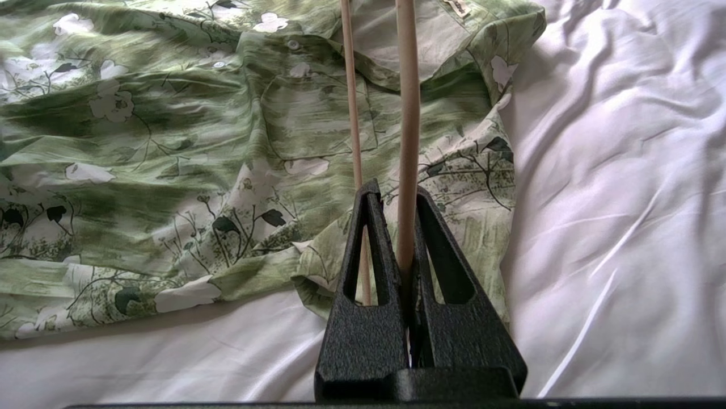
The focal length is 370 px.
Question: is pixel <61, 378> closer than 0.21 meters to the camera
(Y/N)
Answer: N.

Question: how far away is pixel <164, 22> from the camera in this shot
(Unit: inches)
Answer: Looks like 16.9 inches.

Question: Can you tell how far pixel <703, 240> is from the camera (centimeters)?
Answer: It's 30.1 centimeters away.

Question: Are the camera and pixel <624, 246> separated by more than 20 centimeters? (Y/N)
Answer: Y.

